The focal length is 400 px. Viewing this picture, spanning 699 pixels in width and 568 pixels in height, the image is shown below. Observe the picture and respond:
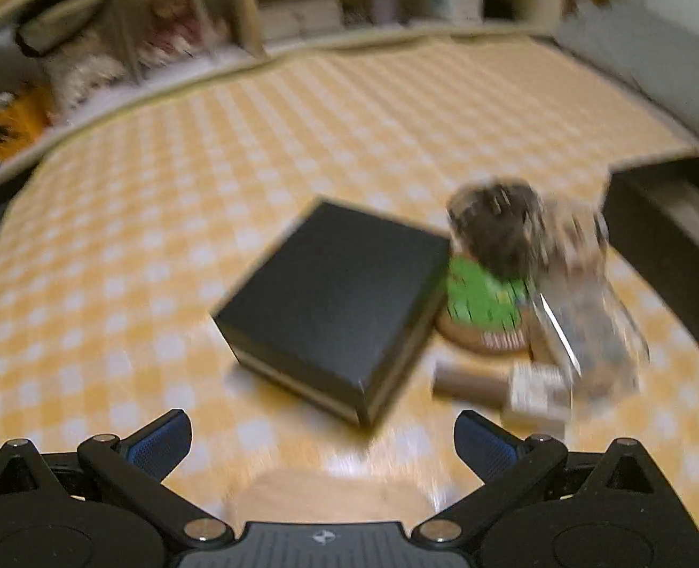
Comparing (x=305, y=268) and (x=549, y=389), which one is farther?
(x=305, y=268)

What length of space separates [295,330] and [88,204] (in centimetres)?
33.0

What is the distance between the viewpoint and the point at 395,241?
23.6cm

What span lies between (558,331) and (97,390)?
0.300 meters

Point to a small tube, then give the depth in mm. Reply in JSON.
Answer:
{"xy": [473, 385], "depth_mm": 205}

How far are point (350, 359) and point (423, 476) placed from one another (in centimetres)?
7.4

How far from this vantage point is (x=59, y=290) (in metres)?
0.289

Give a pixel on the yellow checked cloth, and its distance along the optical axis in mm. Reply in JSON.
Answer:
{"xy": [216, 187], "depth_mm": 372}

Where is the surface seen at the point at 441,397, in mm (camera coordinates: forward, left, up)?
(215, -52, -63)

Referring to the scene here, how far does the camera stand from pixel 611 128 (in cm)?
46.1

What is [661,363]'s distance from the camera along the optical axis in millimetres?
216

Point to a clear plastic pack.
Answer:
(585, 304)

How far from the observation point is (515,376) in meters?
0.198

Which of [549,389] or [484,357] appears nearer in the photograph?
[549,389]

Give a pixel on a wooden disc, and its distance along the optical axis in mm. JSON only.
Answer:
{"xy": [484, 304], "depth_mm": 251}

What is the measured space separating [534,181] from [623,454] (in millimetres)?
362

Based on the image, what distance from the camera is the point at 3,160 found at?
0.497 metres

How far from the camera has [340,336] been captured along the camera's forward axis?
0.196m

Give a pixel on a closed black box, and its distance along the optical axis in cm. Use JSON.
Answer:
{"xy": [339, 298], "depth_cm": 21.2}

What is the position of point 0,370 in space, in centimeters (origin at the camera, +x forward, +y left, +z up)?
(23.1, 28.9, -6.4)

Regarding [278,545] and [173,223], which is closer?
[278,545]

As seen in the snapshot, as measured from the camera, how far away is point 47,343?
25.2cm
